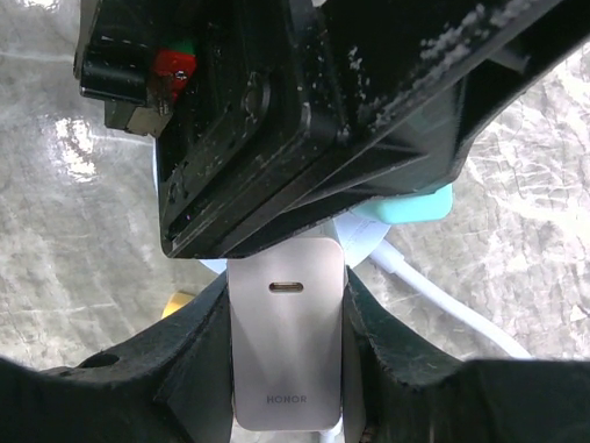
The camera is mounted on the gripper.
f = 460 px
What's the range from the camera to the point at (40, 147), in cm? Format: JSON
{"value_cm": 19.1}
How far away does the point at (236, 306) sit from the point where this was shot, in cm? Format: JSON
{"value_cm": 12.0}
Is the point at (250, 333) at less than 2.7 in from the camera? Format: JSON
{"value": false}
